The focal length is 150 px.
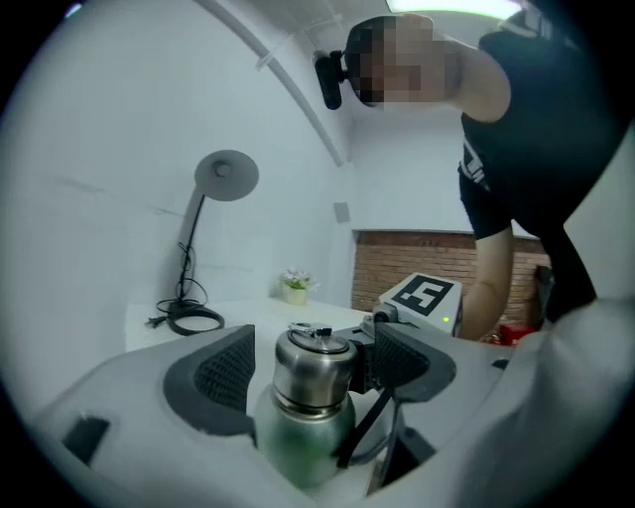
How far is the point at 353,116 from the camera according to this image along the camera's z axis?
1.231m

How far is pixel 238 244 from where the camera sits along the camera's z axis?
0.575 metres

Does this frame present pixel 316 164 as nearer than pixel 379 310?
No

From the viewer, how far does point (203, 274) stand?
0.458 meters

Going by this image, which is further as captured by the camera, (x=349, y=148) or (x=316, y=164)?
(x=349, y=148)

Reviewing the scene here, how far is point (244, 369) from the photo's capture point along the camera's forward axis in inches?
2.42

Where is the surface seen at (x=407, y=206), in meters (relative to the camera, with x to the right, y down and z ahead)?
(0.914, -0.477, 1.363)

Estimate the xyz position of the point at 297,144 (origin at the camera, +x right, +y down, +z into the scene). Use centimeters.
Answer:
(-11.7, -61.5, 73.0)

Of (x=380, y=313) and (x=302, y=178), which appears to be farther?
(x=302, y=178)

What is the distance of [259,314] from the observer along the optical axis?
0.507 metres

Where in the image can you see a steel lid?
(314,365)

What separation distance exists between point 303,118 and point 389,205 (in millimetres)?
1156

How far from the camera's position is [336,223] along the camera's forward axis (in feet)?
4.307

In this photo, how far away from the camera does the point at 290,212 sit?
801 millimetres

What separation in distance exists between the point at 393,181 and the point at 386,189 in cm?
12.9

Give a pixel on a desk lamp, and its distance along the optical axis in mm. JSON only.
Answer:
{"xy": [226, 180], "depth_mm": 321}

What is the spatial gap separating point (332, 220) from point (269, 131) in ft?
2.657

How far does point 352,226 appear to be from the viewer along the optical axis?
156.7 cm

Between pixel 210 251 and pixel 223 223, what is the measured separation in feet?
0.374
